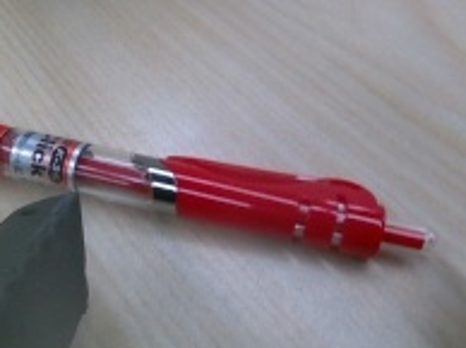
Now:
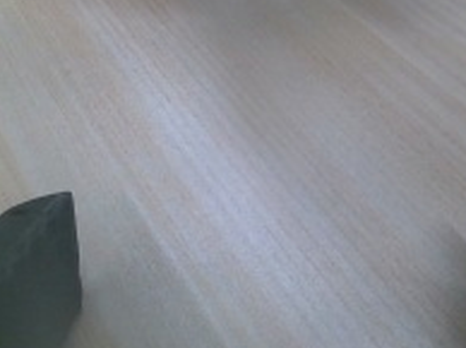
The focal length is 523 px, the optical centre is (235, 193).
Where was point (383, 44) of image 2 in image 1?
out of view
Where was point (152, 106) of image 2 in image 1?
out of view
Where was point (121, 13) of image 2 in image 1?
out of view
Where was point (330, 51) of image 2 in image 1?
[122, 7]
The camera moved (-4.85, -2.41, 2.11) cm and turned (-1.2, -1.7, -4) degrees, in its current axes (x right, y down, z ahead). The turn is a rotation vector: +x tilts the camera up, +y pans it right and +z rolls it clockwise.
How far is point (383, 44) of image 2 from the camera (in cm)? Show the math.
Match in image 1: out of view, so can't triangulate
Depth by eye ~ 13.3 cm
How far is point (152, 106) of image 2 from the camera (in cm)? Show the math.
Match in image 1: out of view, so can't triangulate
Depth by eye ~ 12.3 cm
